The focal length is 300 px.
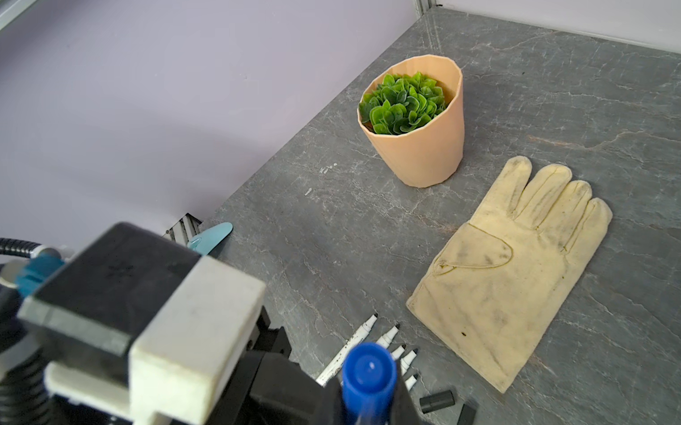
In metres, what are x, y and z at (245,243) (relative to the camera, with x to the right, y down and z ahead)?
(-0.173, 0.054, 0.571)

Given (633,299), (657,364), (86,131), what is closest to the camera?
(657,364)

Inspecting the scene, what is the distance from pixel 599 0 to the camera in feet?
1.393

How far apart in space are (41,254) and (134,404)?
48 mm

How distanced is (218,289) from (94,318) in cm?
2.6

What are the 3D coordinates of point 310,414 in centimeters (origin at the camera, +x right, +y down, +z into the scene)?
(-1.2, 8.1, 12.6)

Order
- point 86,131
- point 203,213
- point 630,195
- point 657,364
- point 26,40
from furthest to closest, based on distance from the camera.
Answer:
point 203,213 → point 86,131 → point 26,40 → point 630,195 → point 657,364

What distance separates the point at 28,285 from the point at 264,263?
442 millimetres

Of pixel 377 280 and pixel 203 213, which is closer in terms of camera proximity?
pixel 377 280

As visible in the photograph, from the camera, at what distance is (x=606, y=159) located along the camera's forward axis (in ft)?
1.122

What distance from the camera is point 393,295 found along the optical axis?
1.256ft

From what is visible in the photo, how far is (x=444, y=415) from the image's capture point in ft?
0.958

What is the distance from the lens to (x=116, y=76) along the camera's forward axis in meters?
0.534

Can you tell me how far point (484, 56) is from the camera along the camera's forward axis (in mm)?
529

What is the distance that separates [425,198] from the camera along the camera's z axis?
435 millimetres

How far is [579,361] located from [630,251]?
122mm

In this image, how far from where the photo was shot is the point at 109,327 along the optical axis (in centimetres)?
7.0

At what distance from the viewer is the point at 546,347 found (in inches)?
11.02

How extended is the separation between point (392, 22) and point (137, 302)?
77.3cm

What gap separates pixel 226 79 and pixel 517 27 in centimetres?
54.5

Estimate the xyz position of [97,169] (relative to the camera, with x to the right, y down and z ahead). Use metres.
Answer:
(-0.442, -0.072, 0.591)

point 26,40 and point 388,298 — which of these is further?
point 26,40

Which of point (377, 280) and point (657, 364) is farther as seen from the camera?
point (377, 280)
